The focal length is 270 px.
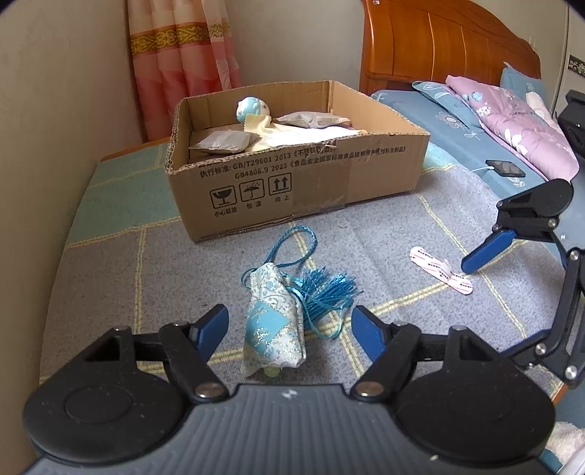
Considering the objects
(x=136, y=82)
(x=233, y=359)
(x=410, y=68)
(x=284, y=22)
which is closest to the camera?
(x=233, y=359)

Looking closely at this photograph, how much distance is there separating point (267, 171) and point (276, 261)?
73mm

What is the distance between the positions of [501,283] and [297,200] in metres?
0.212

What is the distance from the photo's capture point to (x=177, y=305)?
19.2 centimetres

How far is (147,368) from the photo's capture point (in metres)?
0.152

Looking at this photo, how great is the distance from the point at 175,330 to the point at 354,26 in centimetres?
137.2

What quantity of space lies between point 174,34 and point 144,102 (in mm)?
216

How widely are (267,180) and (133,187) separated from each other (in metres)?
0.204

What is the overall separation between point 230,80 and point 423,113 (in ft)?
2.290

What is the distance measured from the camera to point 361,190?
0.839 ft

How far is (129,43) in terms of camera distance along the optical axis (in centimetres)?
50.9

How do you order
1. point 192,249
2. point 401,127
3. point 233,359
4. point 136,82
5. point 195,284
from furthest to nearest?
point 136,82 > point 401,127 > point 192,249 > point 195,284 > point 233,359

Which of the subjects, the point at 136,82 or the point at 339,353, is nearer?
the point at 339,353

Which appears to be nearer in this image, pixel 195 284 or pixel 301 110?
pixel 195 284

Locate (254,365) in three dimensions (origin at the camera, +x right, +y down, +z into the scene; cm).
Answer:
(-1.9, 6.5, 13.7)

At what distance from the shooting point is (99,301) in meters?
0.190

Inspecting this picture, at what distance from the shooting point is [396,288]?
20.1 cm

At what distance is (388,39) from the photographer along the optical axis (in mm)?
861

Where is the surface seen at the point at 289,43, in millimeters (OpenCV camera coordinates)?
(0, -870, 936)

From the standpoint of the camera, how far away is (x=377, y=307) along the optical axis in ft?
0.626

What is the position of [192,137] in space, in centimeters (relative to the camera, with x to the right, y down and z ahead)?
(-14.4, -16.0, 36.2)

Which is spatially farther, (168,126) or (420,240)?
(168,126)

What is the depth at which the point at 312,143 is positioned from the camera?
0.666 feet
